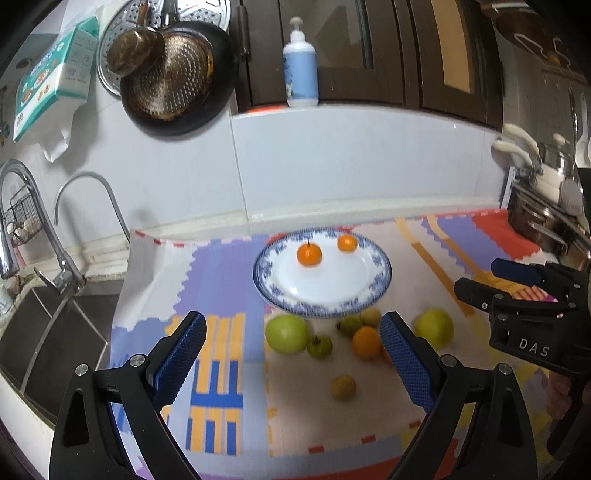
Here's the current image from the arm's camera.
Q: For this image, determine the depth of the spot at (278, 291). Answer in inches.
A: Its depth is about 12.9 in.
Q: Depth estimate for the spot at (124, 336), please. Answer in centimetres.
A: About 27.9 cm from the camera.
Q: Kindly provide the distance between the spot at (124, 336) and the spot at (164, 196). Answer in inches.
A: ~11.2 in
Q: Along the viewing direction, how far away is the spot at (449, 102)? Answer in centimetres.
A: 37.7 cm or so.
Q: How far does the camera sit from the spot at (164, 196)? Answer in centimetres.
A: Its depth is about 40.7 cm.
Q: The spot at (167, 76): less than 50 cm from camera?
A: yes
